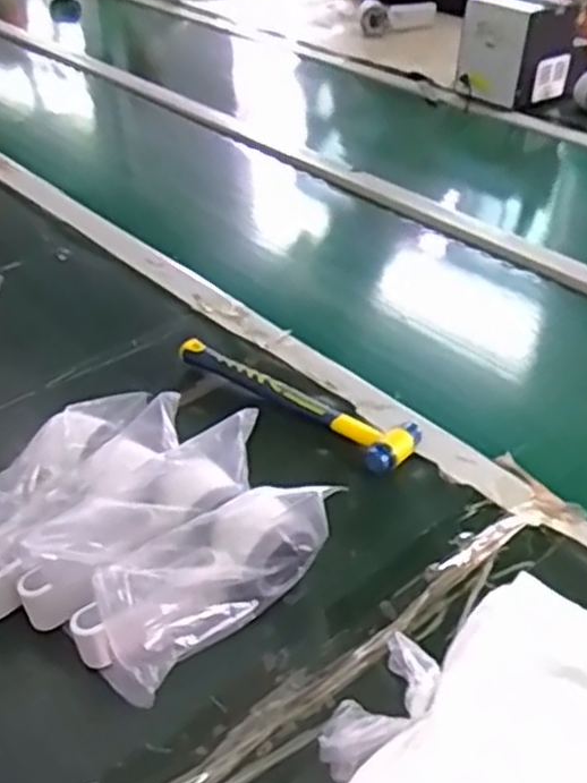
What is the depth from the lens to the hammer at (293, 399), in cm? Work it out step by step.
Edges: (179, 355), (416, 448)
Real size across the view ≈ 22.2 cm
Size in the image = sqrt((416 - 179)^2 + (448 - 355)^2) = 255 px
Focal length ≈ 820 px
Depth = focal length * real size / size in the image = 820 * 22.2 / 255 = 71.4 cm
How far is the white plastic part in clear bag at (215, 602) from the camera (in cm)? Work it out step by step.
Edges: (106, 680), (338, 488)
Real size across the view ≈ 19.7 cm
Size in the image = sqrt((338 - 106)^2 + (680 - 488)^2) = 301 px
Depth = focal length * real size / size in the image = 820 * 19.7 / 301 = 53.7 cm
